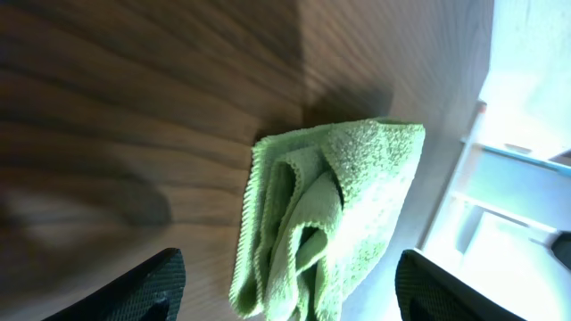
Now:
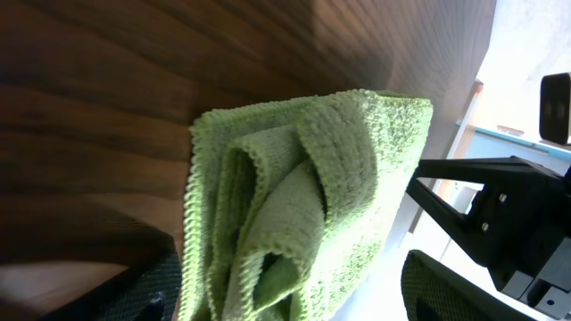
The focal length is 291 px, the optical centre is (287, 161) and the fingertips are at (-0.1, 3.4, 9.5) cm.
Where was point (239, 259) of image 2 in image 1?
[289, 231]
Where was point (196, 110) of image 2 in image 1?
[257, 136]
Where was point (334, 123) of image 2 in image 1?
[347, 145]
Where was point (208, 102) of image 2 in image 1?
[265, 132]
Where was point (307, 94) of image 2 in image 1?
[326, 122]
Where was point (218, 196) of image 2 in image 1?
[266, 195]
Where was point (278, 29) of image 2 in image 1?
[308, 80]
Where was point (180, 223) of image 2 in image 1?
[239, 214]
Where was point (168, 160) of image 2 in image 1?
[237, 168]
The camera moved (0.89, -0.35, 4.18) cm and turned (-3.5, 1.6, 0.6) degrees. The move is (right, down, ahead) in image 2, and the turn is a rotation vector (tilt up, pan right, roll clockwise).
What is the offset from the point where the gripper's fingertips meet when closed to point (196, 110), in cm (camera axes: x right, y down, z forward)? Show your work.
Same point in image 1: (257, 136)
Lens distortion: small
With the camera's turn undone = (257, 136) rotated by (3.5, -1.6, -0.6) degrees = (248, 118)
Parallax in x = 248 - 196 = 52 px
Pixels from centre = 248 - 287 = -39 px
Depth = (focal length · move right - pixels from centre · move ahead) / parallax = (291 · 0.89 - (-39) · 4.18) / 52 = (258.99 - (-163.02)) / 52 = 422.01 / 52 = 8.1 cm
Right of the camera = (x - centre x) · depth / focal length = (196 - 287) · 8.1 / 291 = -2.5 cm
Down from the camera = (y - centre y) · depth / focal length = (110 - 161) · 8.1 / 291 = -1.4 cm
Offset = (right, down, depth) - fingertips = (-2.5, -1.4, 8.1) - (-0.1, 3.4, 9.5) = (-2.4, -4.8, -1.4) cm
Between the fingers? no
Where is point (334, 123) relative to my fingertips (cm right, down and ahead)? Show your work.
Same point in image 1: (347, 145)
Lens distortion: small
With the camera's turn undone = (347, 145) rotated by (3.5, -1.6, -0.6) degrees = (339, 127)
Parallax in x = 339 - 334 = 5 px, too small to triangulate
Estimated depth ≈ 10.0 cm
Right of the camera = (x - centre x) · depth / focal length = (334 - 287) · 10.0 / 291 = 1.6 cm
Down from the camera = (y - centre y) · depth / focal length = (123 - 161) · 10.0 / 291 = -1.3 cm
Offset = (right, down, depth) - fingertips = (1.6, -1.3, 10.0) - (-0.1, 3.4, 9.5) = (1.7, -4.7, 0.5) cm
Between the fingers? no
